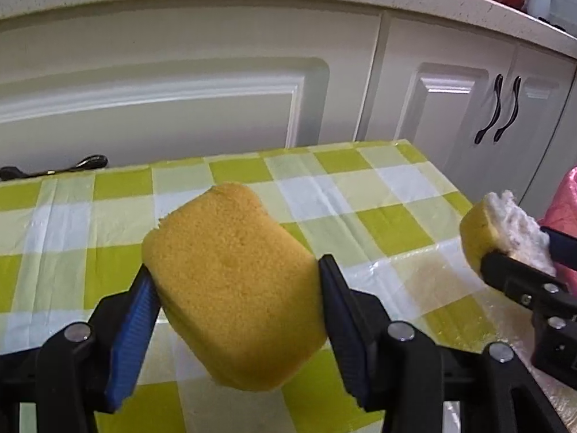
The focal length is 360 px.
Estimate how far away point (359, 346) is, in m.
0.074
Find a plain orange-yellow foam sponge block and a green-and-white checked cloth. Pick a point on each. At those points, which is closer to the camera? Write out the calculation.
Plain orange-yellow foam sponge block: at (240, 290), depth ≈ 10.8 cm
Green-and-white checked cloth: at (70, 233), depth ≈ 26.5 cm
Compare the depths: 10.8 < 26.5
Closer to the camera: plain orange-yellow foam sponge block
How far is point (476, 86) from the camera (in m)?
0.440
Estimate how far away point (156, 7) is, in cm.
27.9
